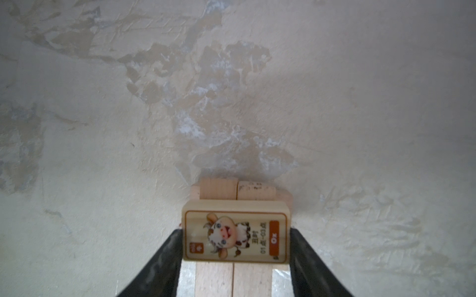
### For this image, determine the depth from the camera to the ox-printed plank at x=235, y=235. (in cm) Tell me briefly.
Around 9.1 cm.

